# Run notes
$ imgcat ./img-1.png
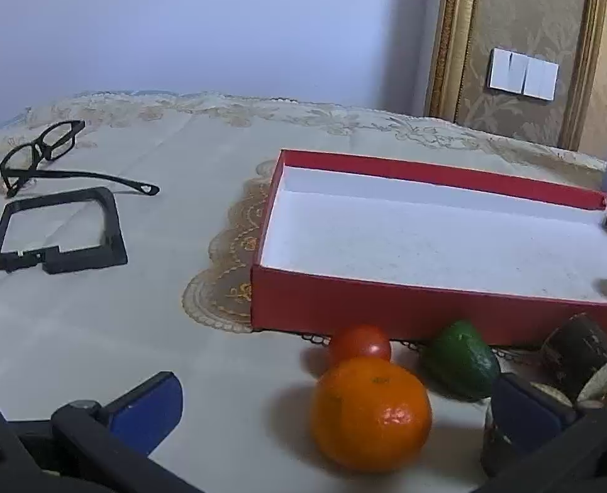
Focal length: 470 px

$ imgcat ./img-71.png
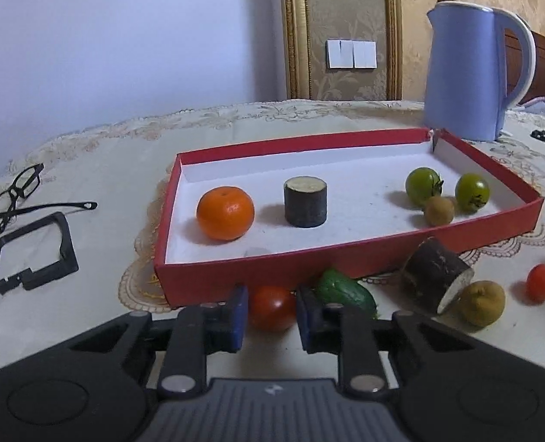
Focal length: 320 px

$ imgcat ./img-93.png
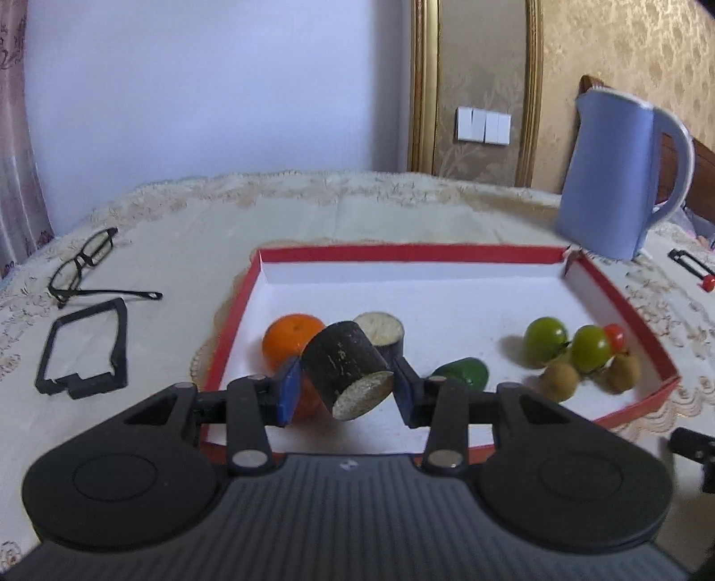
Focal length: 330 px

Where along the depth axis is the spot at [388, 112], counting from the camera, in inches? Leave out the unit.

32.5

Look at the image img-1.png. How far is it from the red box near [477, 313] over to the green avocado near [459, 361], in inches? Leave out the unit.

1.2

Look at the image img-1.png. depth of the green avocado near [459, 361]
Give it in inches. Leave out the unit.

7.3

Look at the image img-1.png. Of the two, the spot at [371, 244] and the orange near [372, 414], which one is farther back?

spot at [371, 244]

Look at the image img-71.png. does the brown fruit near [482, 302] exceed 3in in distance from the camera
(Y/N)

Y

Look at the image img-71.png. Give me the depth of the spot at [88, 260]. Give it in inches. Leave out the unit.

9.0

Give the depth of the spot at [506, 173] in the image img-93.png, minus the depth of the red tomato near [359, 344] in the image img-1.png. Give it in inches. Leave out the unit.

26.6

